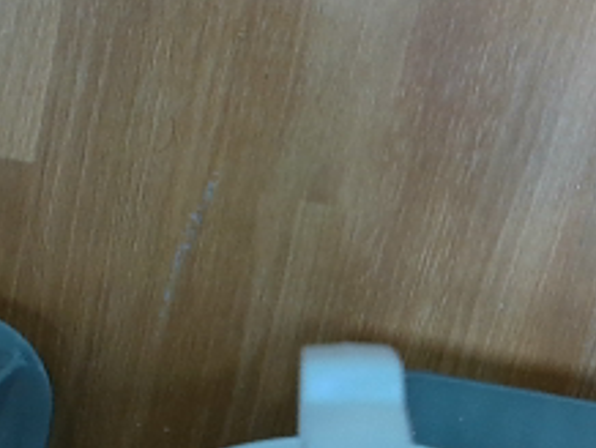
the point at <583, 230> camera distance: 21.8 cm
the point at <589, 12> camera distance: 20.4 cm
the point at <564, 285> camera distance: 22.1 cm
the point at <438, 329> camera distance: 21.9 cm
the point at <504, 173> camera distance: 21.1 cm
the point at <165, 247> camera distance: 20.5 cm
